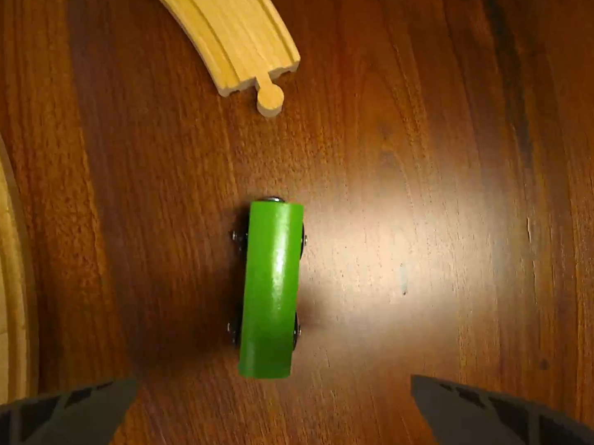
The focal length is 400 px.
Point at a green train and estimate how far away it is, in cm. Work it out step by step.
Position in the image: (270, 288)
Endpoints: (265, 378), (270, 197)
Size in the image = √((270 - 265)² + (378 - 197)²) = 181 px
Physical size ≈ 7.4 cm
Distance = focal length · physical size / size in the image = 400 · 7.4 / 181 = 16.4 cm
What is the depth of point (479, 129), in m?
0.197
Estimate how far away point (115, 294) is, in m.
0.190
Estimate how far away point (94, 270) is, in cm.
18.8
